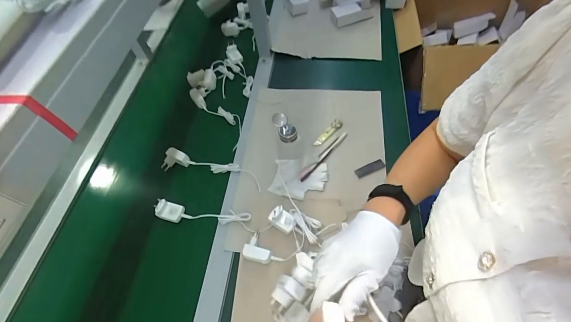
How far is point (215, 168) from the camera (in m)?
0.701
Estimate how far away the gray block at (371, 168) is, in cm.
68.0
